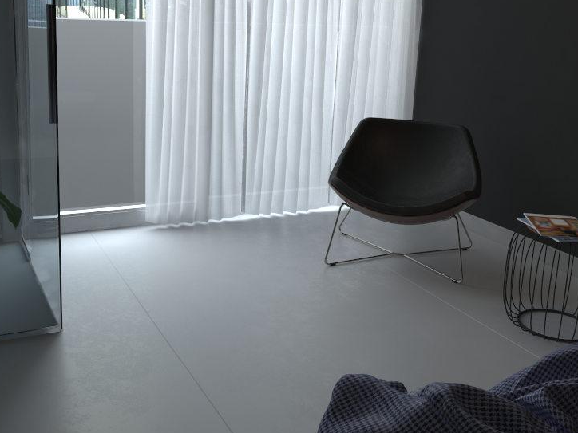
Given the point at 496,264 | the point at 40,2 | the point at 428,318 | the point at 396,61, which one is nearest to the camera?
the point at 40,2

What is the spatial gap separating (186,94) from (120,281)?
3.90 feet

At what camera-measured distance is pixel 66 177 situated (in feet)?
12.8

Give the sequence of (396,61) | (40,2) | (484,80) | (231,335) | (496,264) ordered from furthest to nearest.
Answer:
(396,61)
(484,80)
(496,264)
(231,335)
(40,2)

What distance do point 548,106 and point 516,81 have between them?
10.4 inches

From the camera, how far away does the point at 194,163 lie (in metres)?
4.08

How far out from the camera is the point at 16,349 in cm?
266

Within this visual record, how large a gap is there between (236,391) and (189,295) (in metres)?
0.83

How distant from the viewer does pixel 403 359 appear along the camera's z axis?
2.75 m

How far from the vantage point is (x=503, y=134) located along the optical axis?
159 inches

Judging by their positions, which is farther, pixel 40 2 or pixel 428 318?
pixel 428 318

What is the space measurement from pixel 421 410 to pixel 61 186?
10.1 ft

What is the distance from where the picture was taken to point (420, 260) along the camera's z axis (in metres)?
3.81

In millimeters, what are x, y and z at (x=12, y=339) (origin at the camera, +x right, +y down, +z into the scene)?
(-1067, 472, 2739)

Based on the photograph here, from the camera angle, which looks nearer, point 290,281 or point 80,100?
point 290,281

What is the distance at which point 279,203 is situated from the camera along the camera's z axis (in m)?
4.44

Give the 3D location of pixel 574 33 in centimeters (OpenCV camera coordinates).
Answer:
(143, -92, 352)

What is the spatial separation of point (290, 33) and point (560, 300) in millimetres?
2091

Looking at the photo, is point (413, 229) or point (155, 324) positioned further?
point (413, 229)

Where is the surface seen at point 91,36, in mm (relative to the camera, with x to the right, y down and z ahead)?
(-1076, -981, 3747)

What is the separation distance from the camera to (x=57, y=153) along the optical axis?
262 cm

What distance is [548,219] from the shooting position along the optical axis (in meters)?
3.06

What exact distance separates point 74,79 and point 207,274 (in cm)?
132
